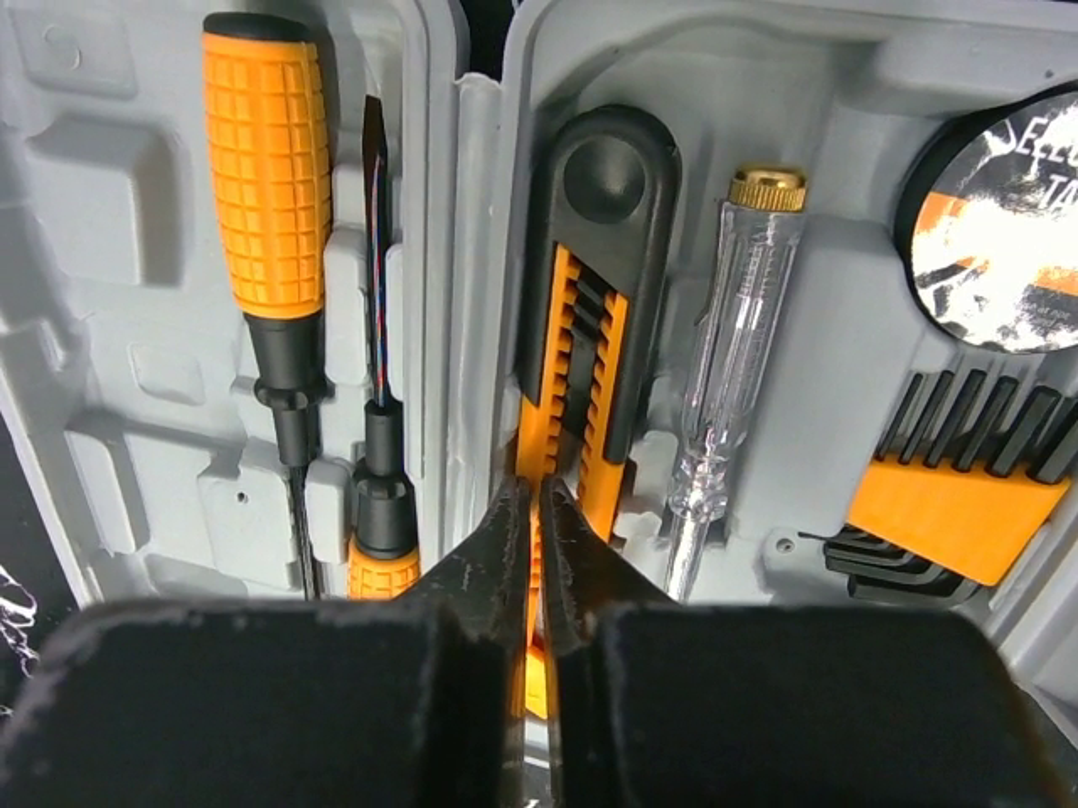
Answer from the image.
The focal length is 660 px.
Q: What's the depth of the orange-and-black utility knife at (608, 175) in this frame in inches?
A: 4.4
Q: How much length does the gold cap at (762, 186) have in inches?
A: 0.5
